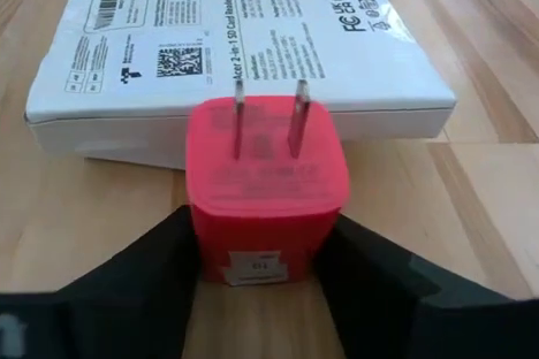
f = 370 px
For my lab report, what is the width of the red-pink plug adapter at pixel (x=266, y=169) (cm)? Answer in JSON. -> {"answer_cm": 3.0}
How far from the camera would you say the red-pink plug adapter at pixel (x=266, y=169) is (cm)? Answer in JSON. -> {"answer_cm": 7.1}
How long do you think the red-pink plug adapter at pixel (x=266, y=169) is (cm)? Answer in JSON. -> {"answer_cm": 4.3}
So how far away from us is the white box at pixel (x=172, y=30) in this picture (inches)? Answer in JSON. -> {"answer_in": 4.2}
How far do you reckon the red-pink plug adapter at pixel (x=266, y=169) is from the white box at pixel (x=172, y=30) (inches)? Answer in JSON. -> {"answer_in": 2.3}
